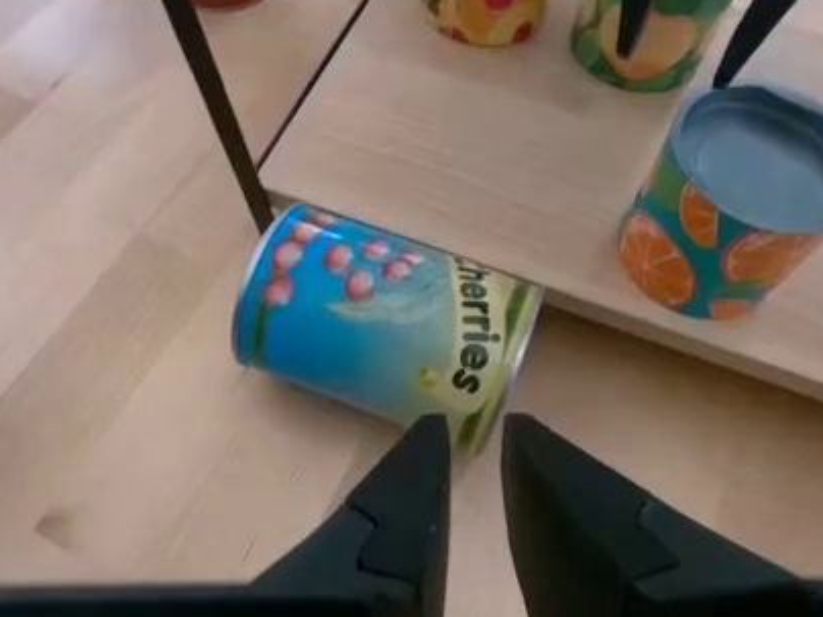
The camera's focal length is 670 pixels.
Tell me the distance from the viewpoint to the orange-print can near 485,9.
approx. 294 mm
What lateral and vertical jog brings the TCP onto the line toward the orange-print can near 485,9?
right 18 mm and up 91 mm
